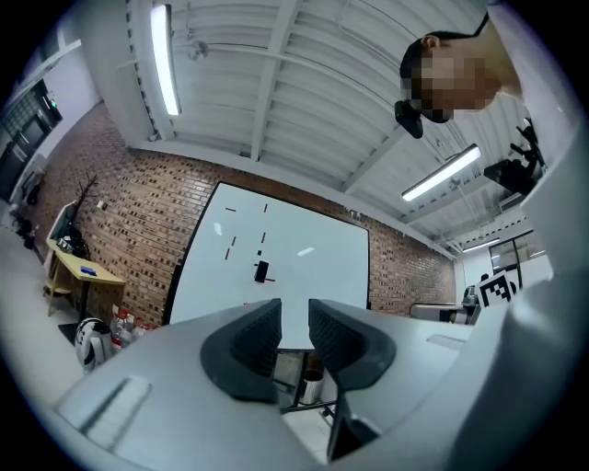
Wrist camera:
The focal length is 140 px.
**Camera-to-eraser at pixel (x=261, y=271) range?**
Seen from the camera, the eraser at pixel (x=261, y=271) lies at a depth of 0.73 m.

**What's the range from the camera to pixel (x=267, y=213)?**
In camera coordinates, pixel (x=267, y=213) has a depth of 0.85 m.

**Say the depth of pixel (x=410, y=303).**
The distance from the camera to pixel (x=410, y=303) is 1.94 m.

